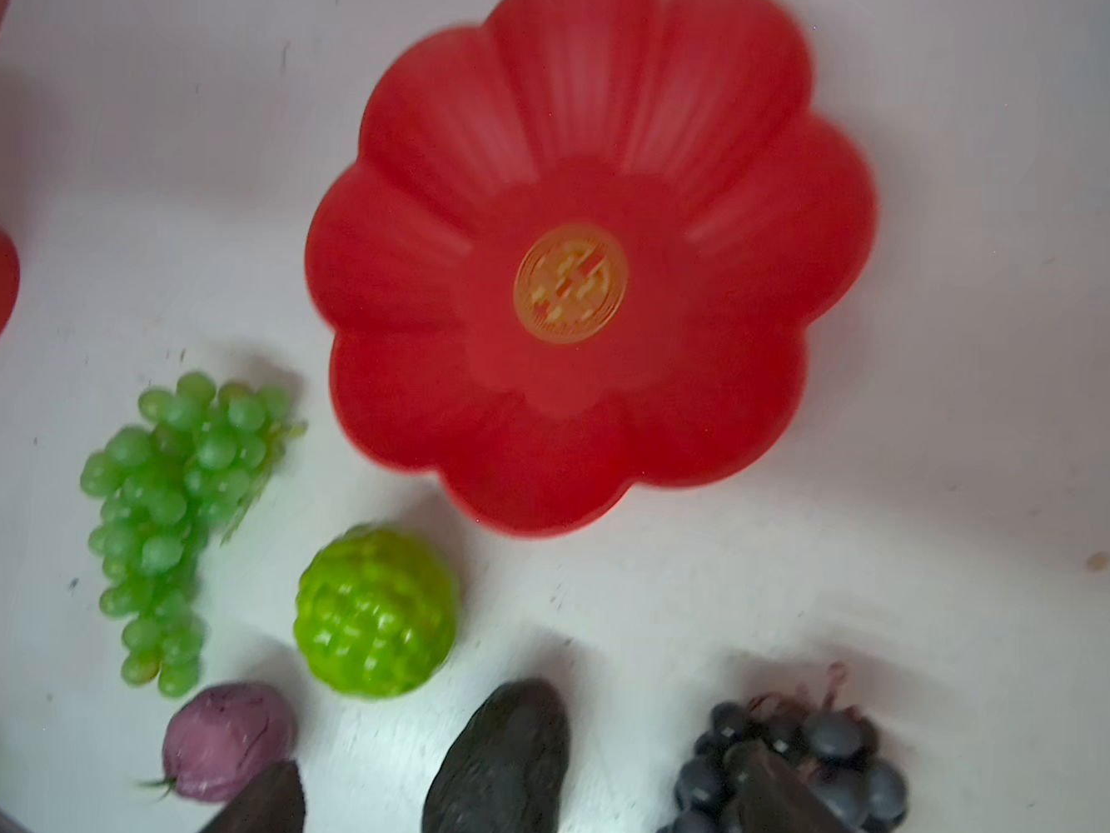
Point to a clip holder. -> I don't see a clip holder.
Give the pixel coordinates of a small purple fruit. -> (227,742)
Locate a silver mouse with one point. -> This image doesn't seem to have a silver mouse in it.
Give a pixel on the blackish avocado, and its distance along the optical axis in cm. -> (495,802), 22 cm
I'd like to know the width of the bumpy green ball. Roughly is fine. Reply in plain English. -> The real-world width of the bumpy green ball is close to 7 cm.
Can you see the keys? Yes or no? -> No
